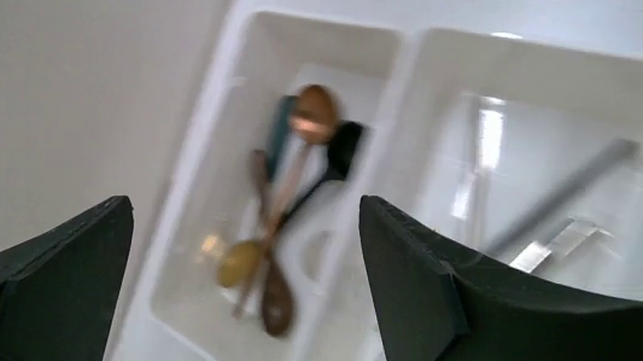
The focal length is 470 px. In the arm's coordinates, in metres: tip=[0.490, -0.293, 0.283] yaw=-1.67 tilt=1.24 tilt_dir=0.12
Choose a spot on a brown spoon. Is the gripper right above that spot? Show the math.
Brown spoon: pixel (314, 118)
Where the gripper would land: (435, 254)
Offset right in the image ≈ -0.083 m
Offset up in the image ≈ 0.119 m
Image right, in the arm's axes = (cos(yaw), sin(yaw)) = (cos(-1.67), sin(-1.67)) = (-0.099, -0.995)
Image up, in the arm's axes = (-sin(yaw), cos(yaw)) = (0.995, -0.099)
Move = offset right × image right + offset up × image up = -0.083 × (-0.099, -0.995) + 0.119 × (0.995, -0.099) = (0.127, 0.071) m
Goal = tip + move = (0.490, -0.293) + (0.127, 0.071) = (0.617, -0.222) m
Distance to move = √(0.127² + 0.071²) = 0.145 m
Lined up (within 0.02 m)? 0.145 ≥ 0.02, so no
